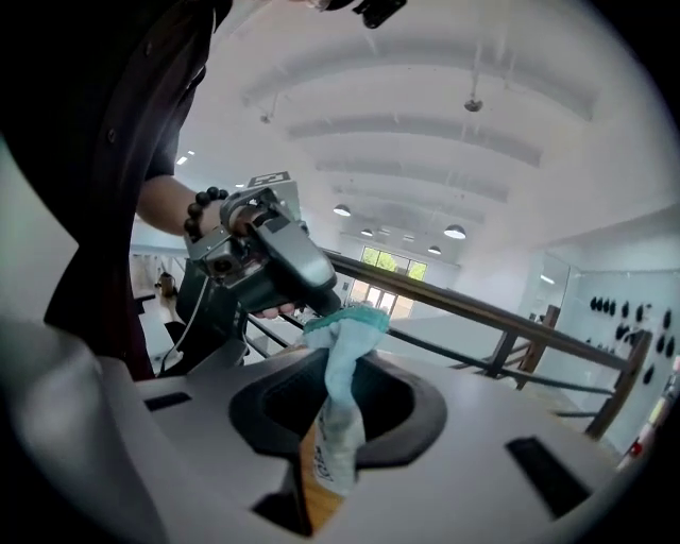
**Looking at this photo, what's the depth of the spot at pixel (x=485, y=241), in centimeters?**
375.2

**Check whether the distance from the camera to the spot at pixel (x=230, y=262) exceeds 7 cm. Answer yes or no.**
Yes.

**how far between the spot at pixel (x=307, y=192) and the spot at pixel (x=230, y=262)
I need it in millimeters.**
6077

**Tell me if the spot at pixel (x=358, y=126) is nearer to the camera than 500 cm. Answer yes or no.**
Yes.

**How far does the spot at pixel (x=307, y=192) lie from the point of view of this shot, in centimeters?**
548.0

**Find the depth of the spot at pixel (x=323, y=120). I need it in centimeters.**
275.1

